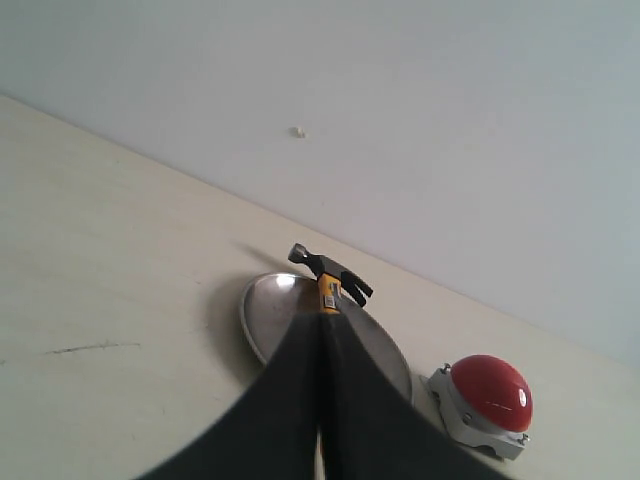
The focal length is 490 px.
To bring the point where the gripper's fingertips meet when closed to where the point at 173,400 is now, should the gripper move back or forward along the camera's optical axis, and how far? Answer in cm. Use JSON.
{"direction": "forward", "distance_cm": 23.8}

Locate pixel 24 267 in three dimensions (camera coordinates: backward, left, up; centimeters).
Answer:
(-38.9, 23.0, -3.9)

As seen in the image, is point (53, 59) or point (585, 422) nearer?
point (53, 59)

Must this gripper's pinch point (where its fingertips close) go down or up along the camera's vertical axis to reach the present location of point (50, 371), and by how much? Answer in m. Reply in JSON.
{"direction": "down", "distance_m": 0.069}

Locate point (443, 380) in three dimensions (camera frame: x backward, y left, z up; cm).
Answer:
(-52.8, -13.4, -17.4)

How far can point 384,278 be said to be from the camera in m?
0.729

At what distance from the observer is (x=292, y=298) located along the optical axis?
541 mm

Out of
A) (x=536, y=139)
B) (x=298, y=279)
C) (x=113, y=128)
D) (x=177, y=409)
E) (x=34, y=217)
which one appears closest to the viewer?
(x=177, y=409)

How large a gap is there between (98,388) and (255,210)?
384mm

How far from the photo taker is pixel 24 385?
1.016ft

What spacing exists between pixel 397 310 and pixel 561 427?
246 mm

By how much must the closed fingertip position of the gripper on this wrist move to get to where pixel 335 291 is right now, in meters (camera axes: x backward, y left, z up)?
(-0.432, -0.018, -0.051)

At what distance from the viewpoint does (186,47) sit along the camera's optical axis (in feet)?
1.917

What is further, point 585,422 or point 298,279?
point 585,422

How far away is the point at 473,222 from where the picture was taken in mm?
757

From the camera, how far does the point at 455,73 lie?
2.076ft

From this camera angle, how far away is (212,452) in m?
0.064

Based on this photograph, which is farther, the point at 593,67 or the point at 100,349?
the point at 593,67

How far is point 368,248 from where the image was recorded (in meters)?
0.767

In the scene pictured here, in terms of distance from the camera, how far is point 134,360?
0.369 m

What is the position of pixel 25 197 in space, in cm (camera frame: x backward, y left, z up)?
(-46.0, 27.1, 1.9)

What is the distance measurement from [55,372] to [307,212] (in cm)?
43.9

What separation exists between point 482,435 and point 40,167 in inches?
20.40

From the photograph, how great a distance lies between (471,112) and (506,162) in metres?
0.100

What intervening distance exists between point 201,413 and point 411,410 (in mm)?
320

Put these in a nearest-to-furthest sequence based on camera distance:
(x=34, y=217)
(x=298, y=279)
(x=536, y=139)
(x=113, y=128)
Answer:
(x=34, y=217)
(x=298, y=279)
(x=113, y=128)
(x=536, y=139)

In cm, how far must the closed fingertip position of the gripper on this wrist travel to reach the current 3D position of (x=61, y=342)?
29.9
